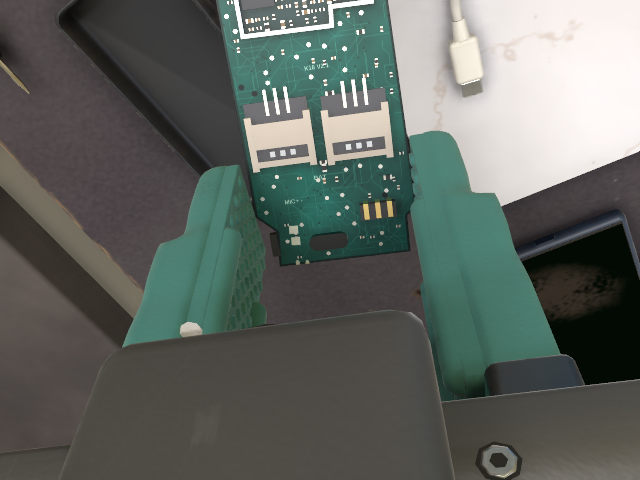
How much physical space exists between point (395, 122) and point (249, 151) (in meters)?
0.037

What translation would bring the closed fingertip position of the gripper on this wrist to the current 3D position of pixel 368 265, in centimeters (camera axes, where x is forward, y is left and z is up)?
(14.6, -2.1, -2.4)

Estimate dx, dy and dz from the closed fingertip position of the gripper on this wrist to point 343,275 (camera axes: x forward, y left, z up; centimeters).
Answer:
(15.0, -0.9, -2.9)

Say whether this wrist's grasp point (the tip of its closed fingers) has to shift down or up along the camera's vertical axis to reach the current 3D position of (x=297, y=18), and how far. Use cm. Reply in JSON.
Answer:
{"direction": "up", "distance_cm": 4.0}

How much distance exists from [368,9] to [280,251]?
6.4cm

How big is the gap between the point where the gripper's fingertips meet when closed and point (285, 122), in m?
0.022

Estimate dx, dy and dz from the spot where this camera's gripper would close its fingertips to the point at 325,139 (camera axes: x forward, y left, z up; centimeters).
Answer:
(-0.7, 0.2, 1.3)

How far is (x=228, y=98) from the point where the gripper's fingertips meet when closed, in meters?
0.111

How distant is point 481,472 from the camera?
6.5 cm

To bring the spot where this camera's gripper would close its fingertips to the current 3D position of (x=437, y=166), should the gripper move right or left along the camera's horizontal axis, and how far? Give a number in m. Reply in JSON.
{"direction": "right", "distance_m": 0.022}

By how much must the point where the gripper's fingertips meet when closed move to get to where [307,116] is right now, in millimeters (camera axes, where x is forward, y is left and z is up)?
(-9, 6, 19)

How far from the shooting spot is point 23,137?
0.863 ft

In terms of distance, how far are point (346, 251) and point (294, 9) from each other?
2.42 inches

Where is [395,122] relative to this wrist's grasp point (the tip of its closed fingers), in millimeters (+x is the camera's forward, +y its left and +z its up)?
(-8, -15, 17)

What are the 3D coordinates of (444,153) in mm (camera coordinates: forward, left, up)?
(136, -28, 19)

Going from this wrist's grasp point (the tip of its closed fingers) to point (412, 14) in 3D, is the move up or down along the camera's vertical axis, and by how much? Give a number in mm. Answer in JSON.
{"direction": "up", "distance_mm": 71}

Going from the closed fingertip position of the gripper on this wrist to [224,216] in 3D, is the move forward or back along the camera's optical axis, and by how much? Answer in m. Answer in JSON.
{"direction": "back", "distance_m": 0.024}

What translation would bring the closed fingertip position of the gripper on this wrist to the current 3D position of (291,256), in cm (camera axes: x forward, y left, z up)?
(0.6, 1.1, -1.6)

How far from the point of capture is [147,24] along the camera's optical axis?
0.232 m

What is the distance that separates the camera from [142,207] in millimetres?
284
